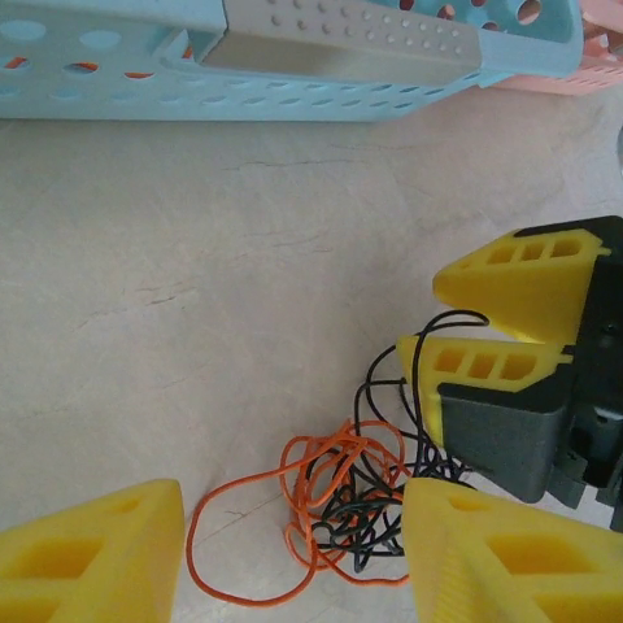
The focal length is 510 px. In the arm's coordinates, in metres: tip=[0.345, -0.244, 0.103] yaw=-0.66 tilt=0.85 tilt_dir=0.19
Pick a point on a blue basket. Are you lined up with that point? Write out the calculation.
Blue basket: at (140, 91)
Where the gripper would land if it went straight down: (133, 458)
Error right in the image ≈ -0.015 m
Error up in the image ≈ 0.100 m
Image right, in the arm's axes = (cos(yaw), sin(yaw)) = (cos(-0.66), sin(-0.66)) = (0.790, -0.613)
Image up, in the arm's axes = (-sin(yaw), cos(yaw)) = (0.613, 0.790)
Move = error right × image right + error up × image up = -0.015 × (0.790, -0.613) + 0.100 × (0.613, 0.790) = (0.049, 0.088) m
New position = tip + move = (0.345, -0.244) + (0.049, 0.088) = (0.394, -0.156) m
Distance to move = √(0.049² + 0.088²) = 0.101 m
Lined up (within 0.02 m)? 0.101 ≥ 0.02, so no
